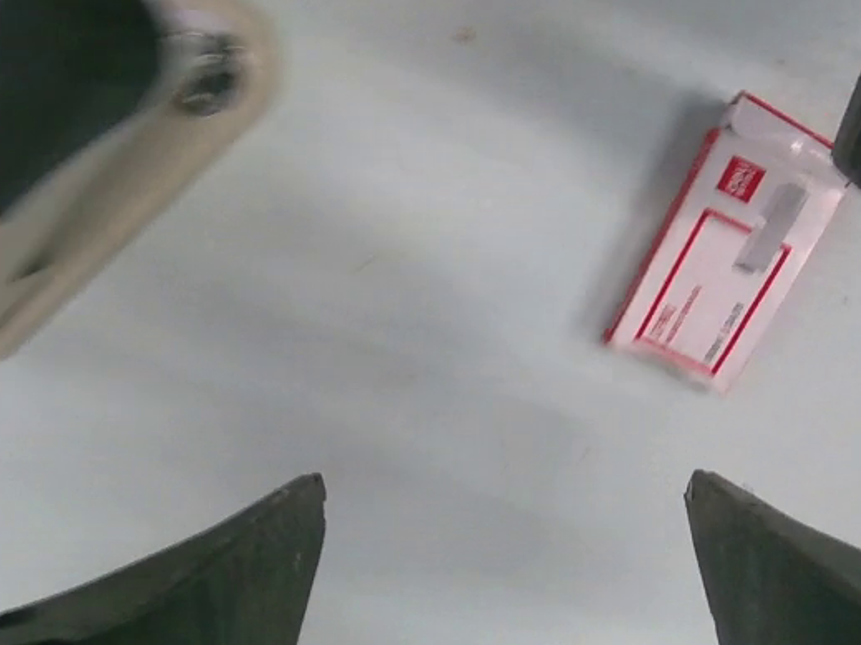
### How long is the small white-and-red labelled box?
7.2 cm, roughly.

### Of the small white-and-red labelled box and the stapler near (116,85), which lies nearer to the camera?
The stapler.

